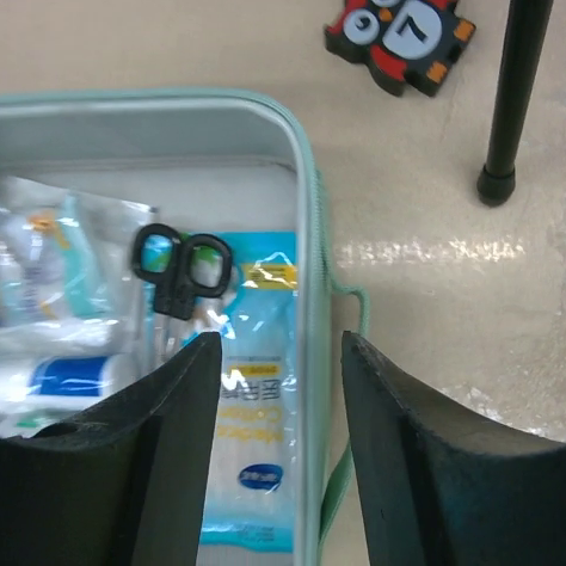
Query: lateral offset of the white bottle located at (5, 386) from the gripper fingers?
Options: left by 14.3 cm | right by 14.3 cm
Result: left by 14.3 cm
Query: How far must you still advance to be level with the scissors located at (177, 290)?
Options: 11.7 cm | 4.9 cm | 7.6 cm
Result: 7.6 cm
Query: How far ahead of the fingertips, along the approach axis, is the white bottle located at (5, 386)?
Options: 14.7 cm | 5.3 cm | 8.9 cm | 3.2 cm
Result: 3.2 cm
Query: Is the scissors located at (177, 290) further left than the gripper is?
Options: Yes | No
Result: Yes
